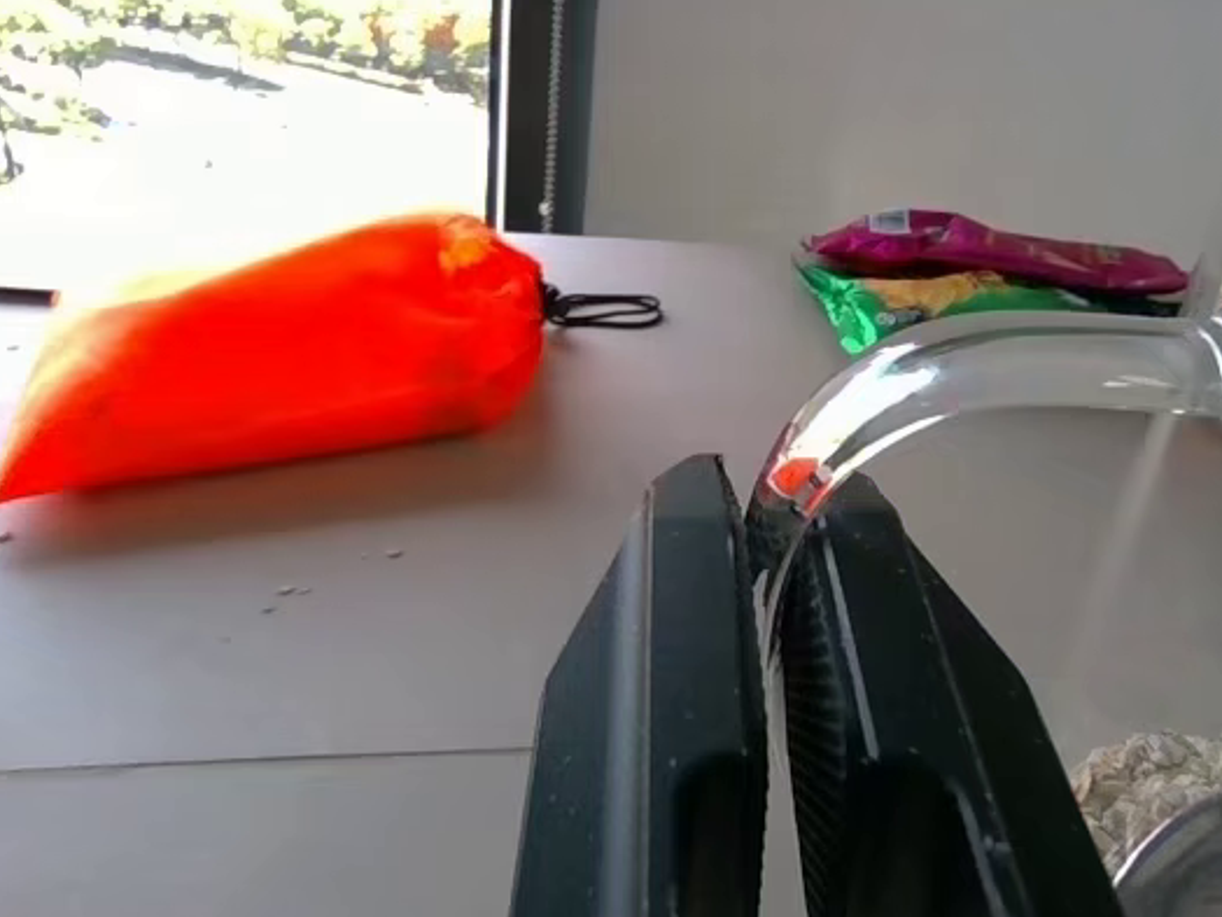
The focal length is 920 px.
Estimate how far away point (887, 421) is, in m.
0.084
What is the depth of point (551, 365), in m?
0.368
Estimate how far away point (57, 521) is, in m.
0.236
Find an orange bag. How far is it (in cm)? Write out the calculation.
Location: (267, 351)
Edges: (23, 387), (541, 305)
Apparent span = √((541 − 23)² + (387 − 305)²) = 524 px
Actual span ≈ 16.3 cm
Depth = focal length × actual span ÷ apparent span = 920 × 16.3 ÷ 524 = 28.6 cm
